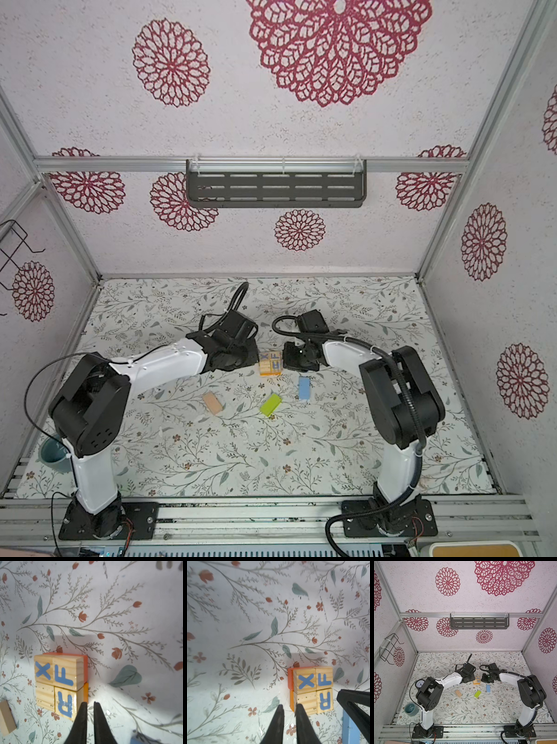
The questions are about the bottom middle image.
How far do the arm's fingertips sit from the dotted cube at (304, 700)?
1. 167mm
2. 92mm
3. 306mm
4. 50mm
4
